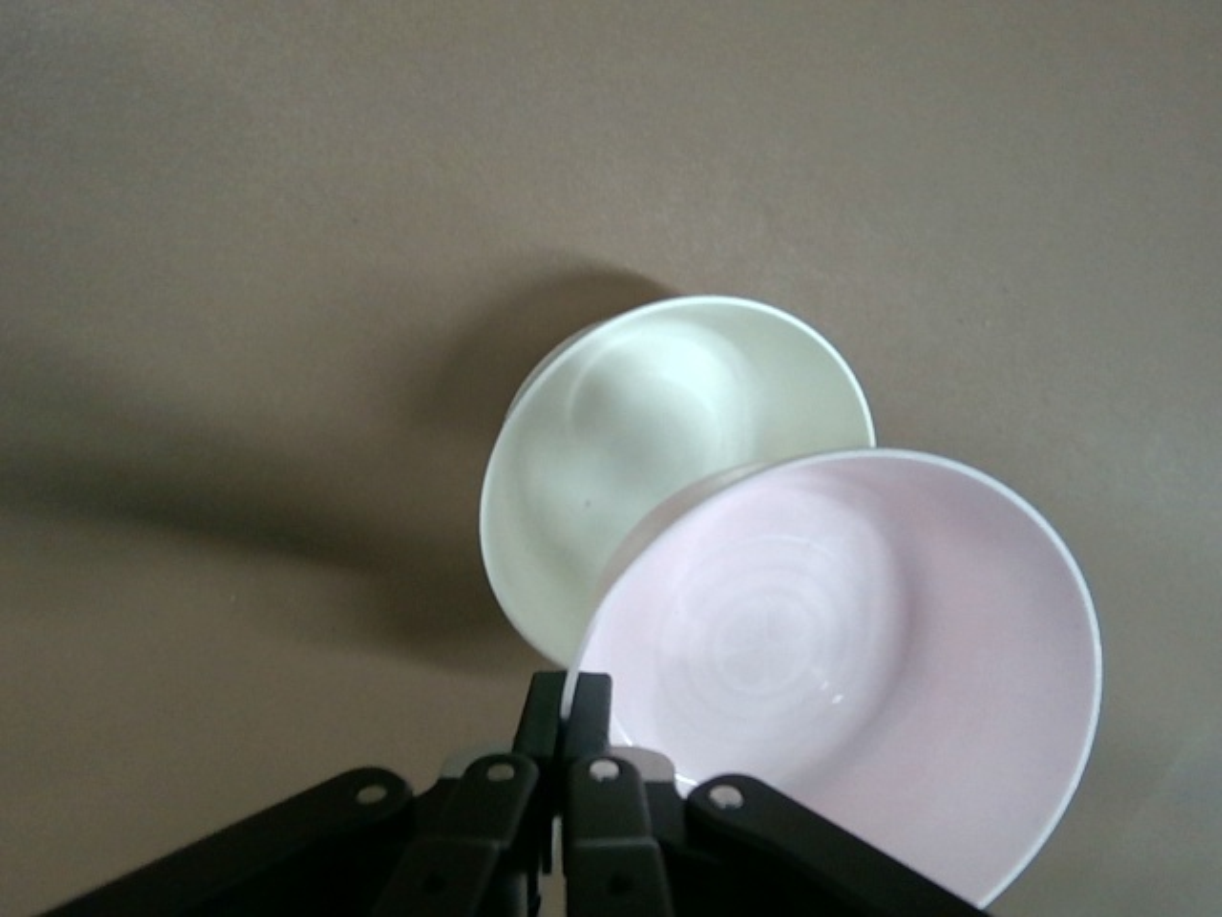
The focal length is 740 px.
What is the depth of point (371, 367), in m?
0.213
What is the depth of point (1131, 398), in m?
0.310
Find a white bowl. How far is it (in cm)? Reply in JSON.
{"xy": [684, 390], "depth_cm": 23.8}
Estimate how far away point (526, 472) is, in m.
0.227
